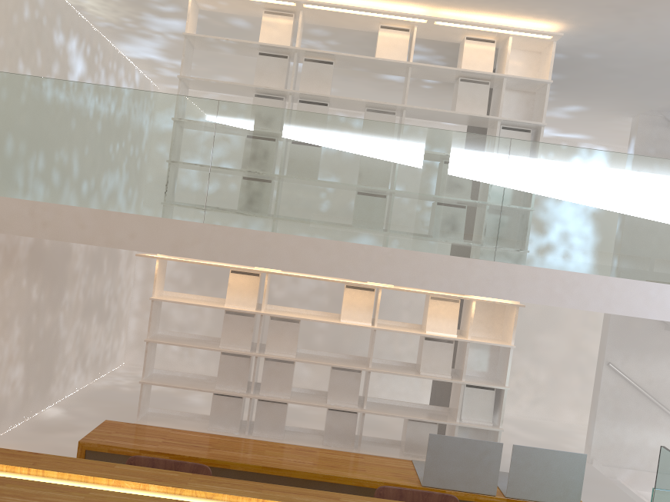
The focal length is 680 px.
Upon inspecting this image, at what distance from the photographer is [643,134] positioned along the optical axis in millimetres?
7559

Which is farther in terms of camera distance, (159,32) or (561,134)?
(561,134)

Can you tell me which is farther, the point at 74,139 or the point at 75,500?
the point at 74,139

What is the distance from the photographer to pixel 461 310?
657 centimetres

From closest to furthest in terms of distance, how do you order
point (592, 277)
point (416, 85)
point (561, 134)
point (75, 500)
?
point (75, 500) < point (592, 277) < point (416, 85) < point (561, 134)

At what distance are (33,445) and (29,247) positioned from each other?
67.6 inches

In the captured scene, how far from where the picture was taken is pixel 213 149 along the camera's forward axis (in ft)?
13.8

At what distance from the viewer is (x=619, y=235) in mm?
4252

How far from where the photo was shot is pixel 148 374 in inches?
215

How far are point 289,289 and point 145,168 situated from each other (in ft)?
17.7

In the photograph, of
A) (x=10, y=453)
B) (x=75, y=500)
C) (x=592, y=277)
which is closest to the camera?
(x=75, y=500)

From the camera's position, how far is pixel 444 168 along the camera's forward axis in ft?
13.9

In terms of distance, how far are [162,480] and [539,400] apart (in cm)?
822

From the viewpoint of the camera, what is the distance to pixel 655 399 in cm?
753

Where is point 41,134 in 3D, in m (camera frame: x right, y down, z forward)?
(-1.82, -0.72, 4.21)

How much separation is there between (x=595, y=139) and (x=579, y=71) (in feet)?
10.3

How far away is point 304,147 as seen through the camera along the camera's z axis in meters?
4.22

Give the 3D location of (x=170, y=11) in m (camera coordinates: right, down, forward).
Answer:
(-1.46, -2.12, 6.05)

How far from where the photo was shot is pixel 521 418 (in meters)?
9.43

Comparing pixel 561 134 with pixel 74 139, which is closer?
pixel 74 139

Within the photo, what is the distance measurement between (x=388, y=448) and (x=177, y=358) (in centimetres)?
475

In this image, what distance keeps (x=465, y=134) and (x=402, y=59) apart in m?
1.41

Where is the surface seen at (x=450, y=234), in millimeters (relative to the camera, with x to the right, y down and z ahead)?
(713, -104, 4240)
